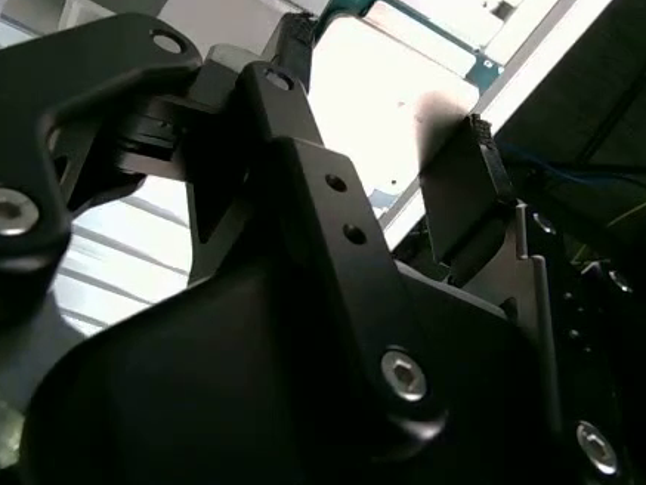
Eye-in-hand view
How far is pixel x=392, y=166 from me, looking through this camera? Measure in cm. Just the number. 16.0
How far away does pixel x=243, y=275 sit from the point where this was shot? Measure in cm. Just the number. 8.0
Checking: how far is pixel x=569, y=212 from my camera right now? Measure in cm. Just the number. 136.0
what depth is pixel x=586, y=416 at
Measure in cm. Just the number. 8.0
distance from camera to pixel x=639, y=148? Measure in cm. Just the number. 125.8
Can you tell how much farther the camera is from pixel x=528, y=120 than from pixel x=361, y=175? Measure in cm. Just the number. 105.5
